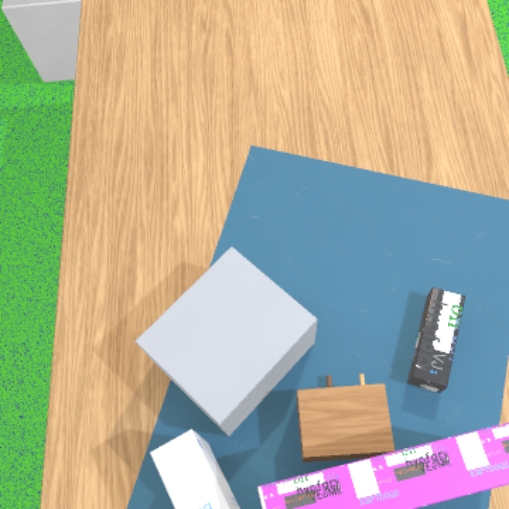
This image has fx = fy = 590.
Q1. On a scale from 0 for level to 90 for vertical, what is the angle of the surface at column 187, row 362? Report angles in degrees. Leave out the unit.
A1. 0

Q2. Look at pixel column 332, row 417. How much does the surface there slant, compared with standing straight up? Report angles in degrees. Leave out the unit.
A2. 90

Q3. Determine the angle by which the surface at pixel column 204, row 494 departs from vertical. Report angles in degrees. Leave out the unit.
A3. 90

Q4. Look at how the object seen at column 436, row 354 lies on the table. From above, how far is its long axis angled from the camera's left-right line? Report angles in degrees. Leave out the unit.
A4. 72

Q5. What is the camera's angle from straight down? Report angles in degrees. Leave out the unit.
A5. 24

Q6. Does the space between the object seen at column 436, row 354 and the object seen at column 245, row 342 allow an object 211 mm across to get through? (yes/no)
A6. no

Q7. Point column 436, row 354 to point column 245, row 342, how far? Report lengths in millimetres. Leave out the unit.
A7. 197

